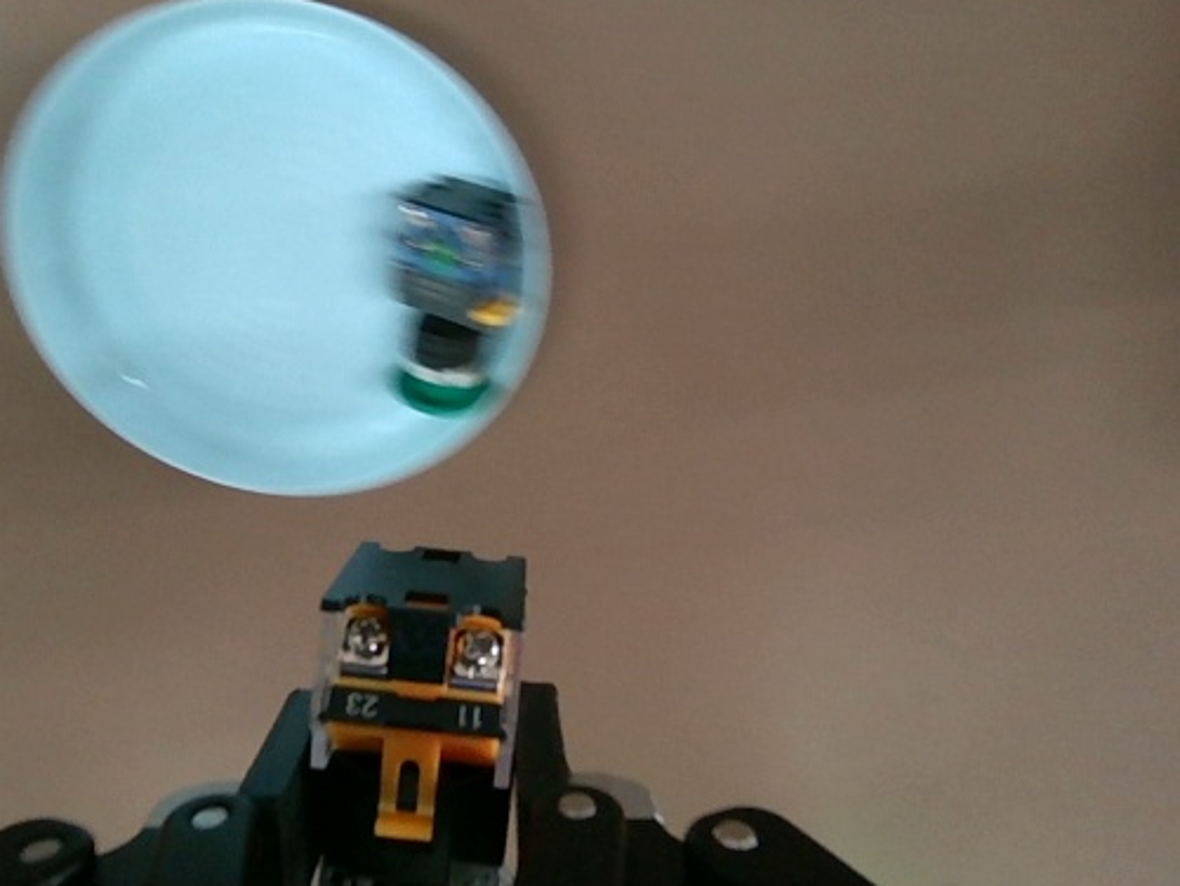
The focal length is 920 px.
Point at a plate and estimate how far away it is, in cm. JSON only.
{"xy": [206, 168], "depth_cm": 31.8}
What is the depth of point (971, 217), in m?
0.334
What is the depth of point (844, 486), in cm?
39.1
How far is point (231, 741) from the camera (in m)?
0.459
